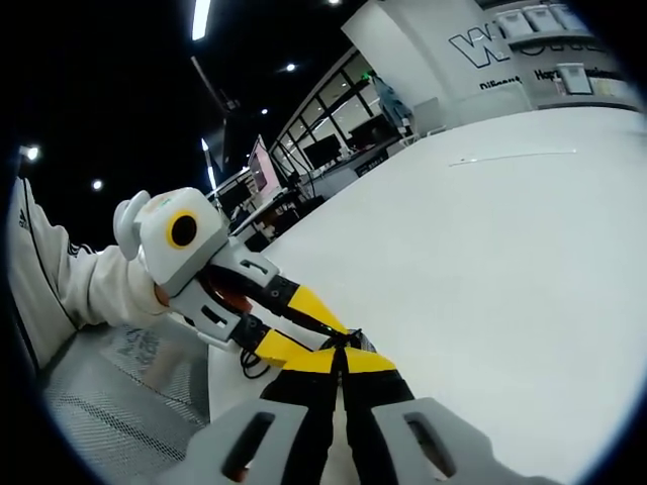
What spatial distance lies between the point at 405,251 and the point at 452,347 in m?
0.13

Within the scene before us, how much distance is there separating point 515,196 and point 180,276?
341mm

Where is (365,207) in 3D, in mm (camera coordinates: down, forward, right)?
(-86, 445, 65)

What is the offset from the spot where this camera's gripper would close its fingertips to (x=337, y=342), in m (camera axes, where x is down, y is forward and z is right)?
(0.005, 0.016, -0.002)

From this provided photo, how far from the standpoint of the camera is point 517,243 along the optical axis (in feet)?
0.44

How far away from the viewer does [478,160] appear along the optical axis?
32.7 centimetres

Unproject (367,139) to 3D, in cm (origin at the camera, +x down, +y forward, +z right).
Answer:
(-146.0, 260.4, 44.2)

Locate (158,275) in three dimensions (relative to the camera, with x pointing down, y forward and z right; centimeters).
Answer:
(1.9, 11.1, -12.3)

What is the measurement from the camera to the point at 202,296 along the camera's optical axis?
5.53 inches

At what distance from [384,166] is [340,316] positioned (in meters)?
0.70

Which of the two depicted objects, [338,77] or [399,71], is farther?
[338,77]

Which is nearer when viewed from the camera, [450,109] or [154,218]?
[154,218]

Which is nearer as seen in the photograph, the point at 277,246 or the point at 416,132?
the point at 277,246

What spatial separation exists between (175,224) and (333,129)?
15.215 ft

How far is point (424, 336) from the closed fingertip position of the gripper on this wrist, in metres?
0.06

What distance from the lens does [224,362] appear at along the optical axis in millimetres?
228

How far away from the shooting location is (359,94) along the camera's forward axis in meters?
3.06

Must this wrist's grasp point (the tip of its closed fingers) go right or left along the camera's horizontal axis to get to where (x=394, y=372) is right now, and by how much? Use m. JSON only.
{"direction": "right", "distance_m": 0.022}

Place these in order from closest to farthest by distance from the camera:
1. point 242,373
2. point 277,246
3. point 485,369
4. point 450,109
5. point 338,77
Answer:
point 485,369, point 242,373, point 277,246, point 450,109, point 338,77

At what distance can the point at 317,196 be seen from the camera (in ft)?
8.51

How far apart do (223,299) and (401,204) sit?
30.6 cm

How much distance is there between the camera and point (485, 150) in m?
0.35

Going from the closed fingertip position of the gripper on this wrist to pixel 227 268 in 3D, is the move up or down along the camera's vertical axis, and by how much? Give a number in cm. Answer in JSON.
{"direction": "up", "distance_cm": 4.5}

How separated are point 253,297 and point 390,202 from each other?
1.017ft

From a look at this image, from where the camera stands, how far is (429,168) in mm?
446

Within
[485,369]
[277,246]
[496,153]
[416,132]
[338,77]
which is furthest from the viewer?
[338,77]

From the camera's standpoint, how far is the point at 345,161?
2299 mm
